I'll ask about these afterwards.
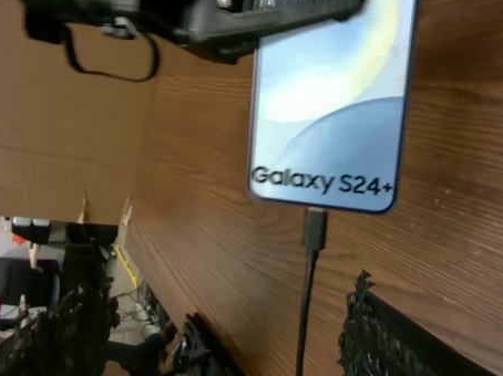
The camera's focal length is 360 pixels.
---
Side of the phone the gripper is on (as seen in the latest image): left
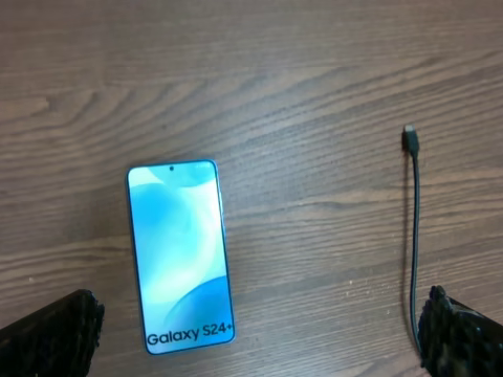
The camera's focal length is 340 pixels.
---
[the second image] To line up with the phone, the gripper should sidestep left.
